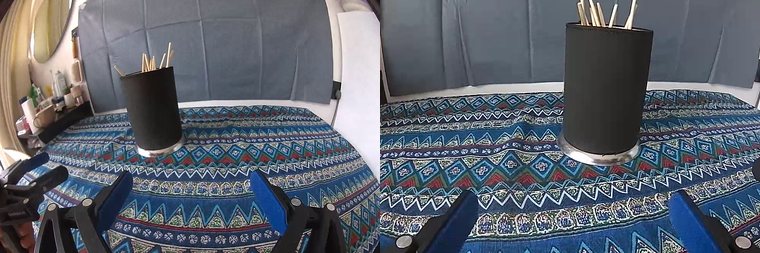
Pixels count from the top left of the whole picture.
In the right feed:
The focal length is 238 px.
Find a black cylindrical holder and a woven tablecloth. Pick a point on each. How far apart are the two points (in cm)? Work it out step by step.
Black cylindrical holder: pixel (607, 91), depth ≈ 25.5 cm
Woven tablecloth: pixel (535, 221), depth ≈ 20.5 cm
Offset in the image plane ≈ 14.6 cm
Depth offset = 25.5 - 20.5 = 5.0 cm
Distance = √(offset in the image plane² + depth offset²) = √(14.6² + 5.0²) = 15.4 cm
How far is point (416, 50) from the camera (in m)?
0.45
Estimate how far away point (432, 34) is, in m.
0.44
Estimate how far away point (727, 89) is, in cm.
67.3
